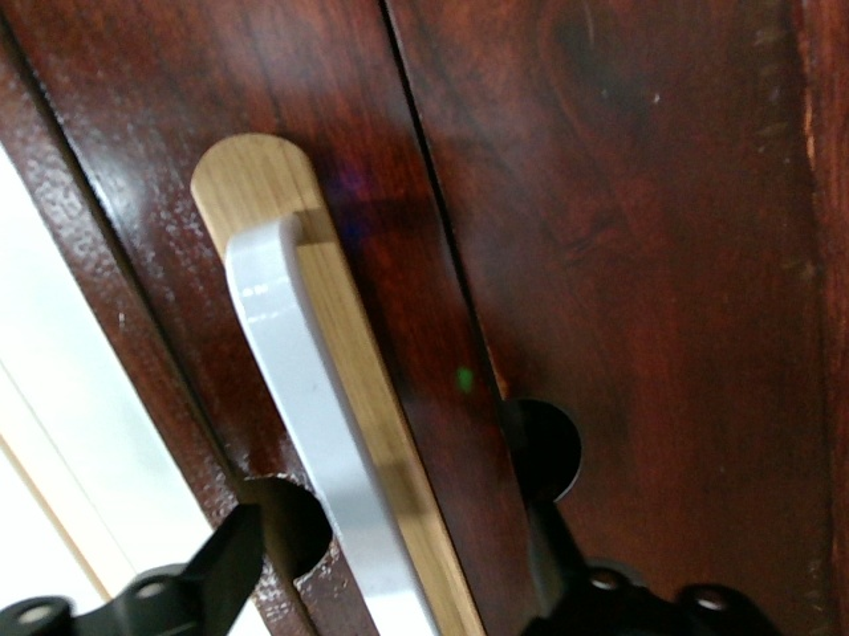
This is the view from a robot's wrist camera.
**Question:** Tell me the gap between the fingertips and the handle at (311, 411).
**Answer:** 2.4 in.

